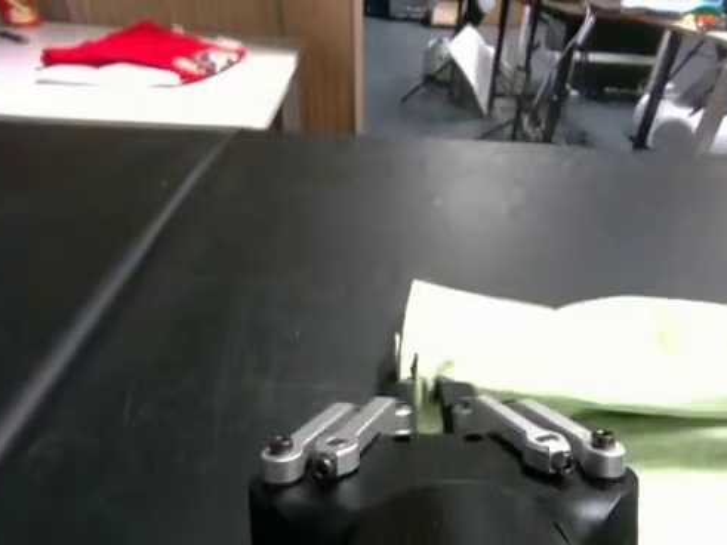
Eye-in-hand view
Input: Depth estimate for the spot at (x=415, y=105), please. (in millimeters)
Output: Approximately 3286 millimeters
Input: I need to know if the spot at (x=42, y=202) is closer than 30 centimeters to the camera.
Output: No
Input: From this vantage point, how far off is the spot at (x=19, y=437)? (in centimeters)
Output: Approximately 26.8 centimeters
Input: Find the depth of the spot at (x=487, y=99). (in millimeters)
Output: Approximately 3165 millimeters
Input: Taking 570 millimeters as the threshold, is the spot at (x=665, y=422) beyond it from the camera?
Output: No
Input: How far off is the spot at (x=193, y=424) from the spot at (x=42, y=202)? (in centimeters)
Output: Approximately 32.2 centimeters
